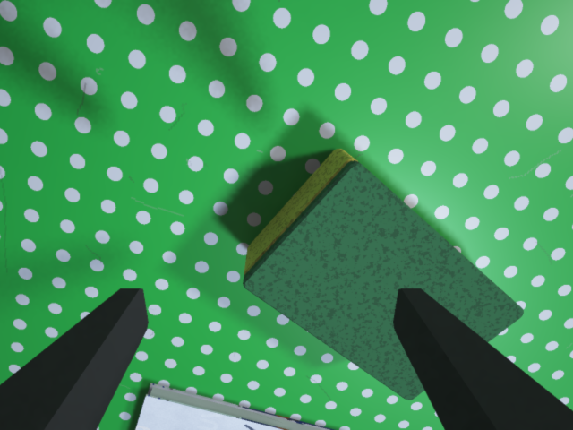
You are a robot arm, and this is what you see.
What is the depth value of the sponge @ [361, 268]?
0.140m
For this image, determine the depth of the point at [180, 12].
0.134m
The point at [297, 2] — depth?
0.135m
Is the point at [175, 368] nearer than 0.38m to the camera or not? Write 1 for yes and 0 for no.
1
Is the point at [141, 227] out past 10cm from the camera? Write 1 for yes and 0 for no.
1
